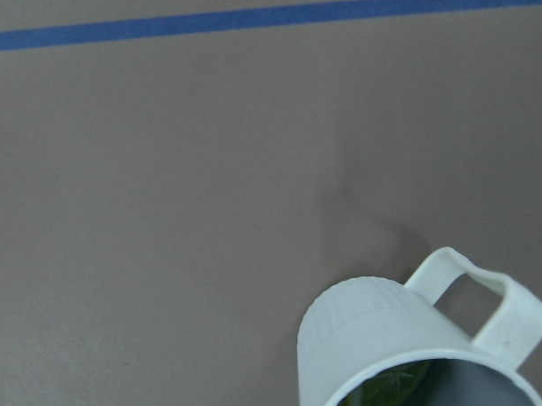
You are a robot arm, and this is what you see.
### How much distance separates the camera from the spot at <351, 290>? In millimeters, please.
205 millimeters

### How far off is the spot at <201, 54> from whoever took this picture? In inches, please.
8.5 inches

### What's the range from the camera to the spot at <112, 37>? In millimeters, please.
214 millimeters

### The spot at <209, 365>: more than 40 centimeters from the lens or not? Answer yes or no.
no

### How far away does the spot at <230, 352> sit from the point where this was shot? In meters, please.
0.229 meters

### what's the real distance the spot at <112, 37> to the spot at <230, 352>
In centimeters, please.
18.0 centimeters

